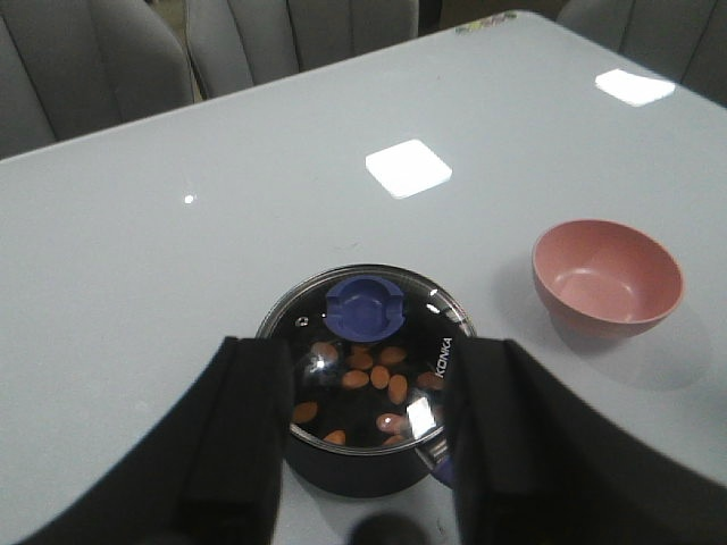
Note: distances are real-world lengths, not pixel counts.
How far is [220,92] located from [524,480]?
1080 millimetres

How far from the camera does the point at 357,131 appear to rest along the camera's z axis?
801mm

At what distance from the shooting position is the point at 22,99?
98.6 centimetres

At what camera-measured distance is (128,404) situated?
489 mm

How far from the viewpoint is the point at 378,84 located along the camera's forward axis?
0.896m

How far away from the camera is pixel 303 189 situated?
2.318ft

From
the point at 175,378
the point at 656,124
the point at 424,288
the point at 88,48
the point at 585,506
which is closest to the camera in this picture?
the point at 585,506

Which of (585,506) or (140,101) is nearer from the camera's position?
(585,506)

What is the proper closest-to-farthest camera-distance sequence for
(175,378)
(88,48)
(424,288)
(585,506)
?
(585,506) < (424,288) < (175,378) < (88,48)

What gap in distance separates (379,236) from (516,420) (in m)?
0.550

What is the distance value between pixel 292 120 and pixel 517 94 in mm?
348

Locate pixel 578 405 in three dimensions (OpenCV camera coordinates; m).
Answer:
(0.034, 0.025, 0.090)

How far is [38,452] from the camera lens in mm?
458

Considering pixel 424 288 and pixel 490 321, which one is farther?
pixel 490 321

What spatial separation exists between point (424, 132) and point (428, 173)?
9.7 centimetres

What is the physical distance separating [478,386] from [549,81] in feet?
2.916

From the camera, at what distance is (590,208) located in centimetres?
67.1

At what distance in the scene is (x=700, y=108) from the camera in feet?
2.719

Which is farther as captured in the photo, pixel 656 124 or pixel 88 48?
pixel 88 48

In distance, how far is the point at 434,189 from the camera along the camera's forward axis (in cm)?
70.3

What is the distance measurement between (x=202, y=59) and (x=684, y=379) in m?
0.896

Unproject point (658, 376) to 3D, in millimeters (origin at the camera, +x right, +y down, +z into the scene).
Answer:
(262, 115, 502)

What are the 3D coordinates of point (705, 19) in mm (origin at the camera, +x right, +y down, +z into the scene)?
(609, -406, 999)
